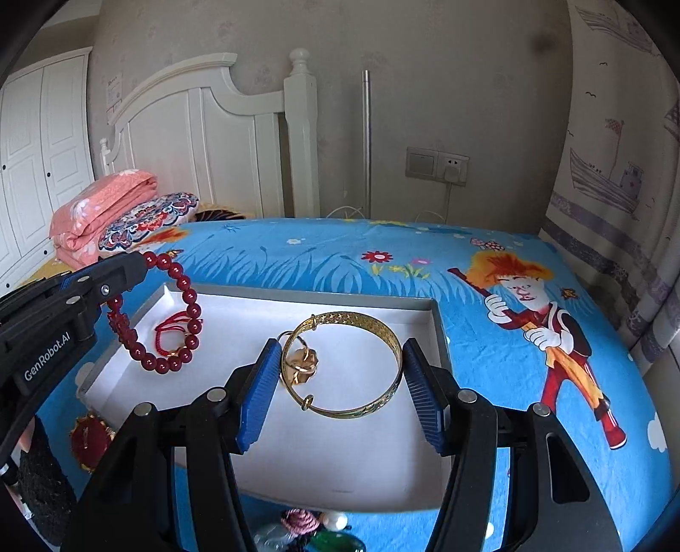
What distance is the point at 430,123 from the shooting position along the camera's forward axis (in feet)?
1.924

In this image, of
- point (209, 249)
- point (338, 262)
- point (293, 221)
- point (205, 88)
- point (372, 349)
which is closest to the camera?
point (372, 349)

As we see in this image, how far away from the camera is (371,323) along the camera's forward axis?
14.2 centimetres

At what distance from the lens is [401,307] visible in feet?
0.756

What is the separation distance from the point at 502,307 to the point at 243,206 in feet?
2.853

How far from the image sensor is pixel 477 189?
0.636 meters

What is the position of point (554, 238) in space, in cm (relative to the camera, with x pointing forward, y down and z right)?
(40.3, -8.6, 43.7)

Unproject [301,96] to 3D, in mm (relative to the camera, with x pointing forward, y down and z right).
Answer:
(583, -507, -112)

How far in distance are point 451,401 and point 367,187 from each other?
2.168 ft

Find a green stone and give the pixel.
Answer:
(336,542)

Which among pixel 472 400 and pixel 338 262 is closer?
pixel 472 400

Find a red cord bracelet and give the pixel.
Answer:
(170, 336)

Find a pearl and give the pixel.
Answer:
(336,520)

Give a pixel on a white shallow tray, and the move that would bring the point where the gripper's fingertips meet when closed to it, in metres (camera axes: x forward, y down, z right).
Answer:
(361, 459), offset (0.011, 0.078, 0.012)

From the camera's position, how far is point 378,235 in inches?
15.86

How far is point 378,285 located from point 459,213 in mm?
535

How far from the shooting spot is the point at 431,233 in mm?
409

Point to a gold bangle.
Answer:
(344, 365)

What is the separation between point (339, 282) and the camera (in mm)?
302

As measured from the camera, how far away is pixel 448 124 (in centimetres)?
57.1

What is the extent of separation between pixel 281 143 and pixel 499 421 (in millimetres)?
844

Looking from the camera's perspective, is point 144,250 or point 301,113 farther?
point 301,113
